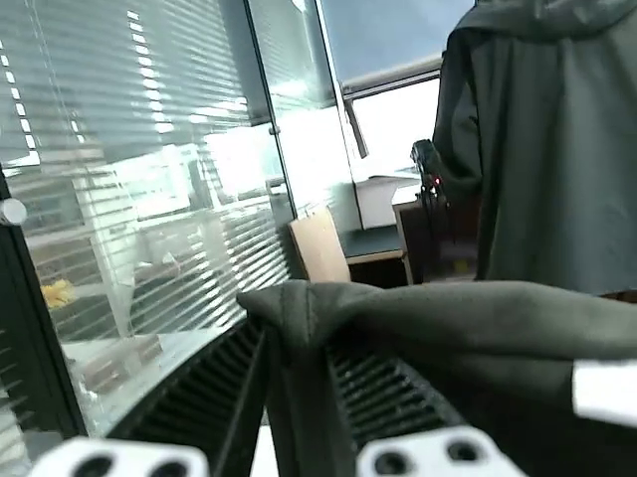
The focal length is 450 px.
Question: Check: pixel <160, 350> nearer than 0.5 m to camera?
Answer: no

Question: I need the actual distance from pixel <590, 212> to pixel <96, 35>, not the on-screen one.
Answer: Roughly 1.218 m in a straight line.

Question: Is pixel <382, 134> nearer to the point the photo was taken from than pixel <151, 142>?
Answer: no

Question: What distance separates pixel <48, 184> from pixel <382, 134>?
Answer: My estimate is 2.474 m.

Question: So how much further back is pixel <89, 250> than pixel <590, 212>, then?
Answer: About 0.227 m.

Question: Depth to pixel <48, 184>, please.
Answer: It's 0.954 m away.

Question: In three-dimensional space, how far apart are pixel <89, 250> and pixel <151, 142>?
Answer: Just about 0.412 m.

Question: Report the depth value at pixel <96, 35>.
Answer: Its depth is about 1.167 m.

